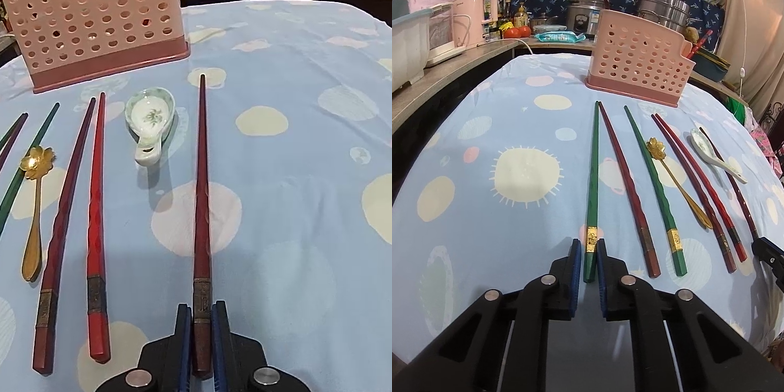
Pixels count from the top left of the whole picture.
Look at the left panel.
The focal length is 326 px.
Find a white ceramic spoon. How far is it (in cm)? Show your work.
Position in the image: (150, 113)
Endpoints: (129, 132), (174, 121)
Span in the image = √((174 - 129)² + (132 - 121)²) = 46 px
Real span ≈ 3.2 cm
Distance = focal length × real span / span in the image = 326 × 3.2 / 46 = 22.7 cm
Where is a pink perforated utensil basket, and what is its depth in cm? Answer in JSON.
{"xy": [90, 23], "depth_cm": 26.4}
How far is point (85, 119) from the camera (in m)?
0.243
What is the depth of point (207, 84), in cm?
24.9
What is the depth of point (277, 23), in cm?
35.2
